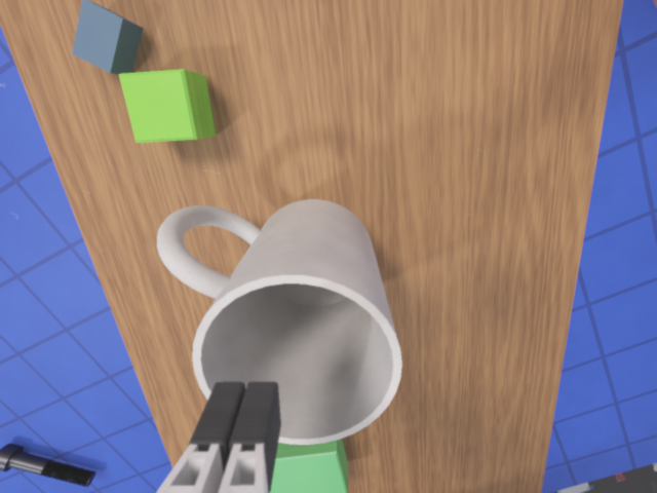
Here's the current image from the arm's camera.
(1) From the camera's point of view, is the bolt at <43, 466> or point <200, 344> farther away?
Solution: the bolt at <43, 466>
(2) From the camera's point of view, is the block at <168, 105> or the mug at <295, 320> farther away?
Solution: the mug
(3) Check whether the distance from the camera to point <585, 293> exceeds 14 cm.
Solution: yes
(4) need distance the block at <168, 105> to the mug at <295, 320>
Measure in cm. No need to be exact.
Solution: 13 cm
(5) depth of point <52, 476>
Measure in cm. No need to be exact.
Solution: 28 cm
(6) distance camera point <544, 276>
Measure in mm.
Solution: 222 mm
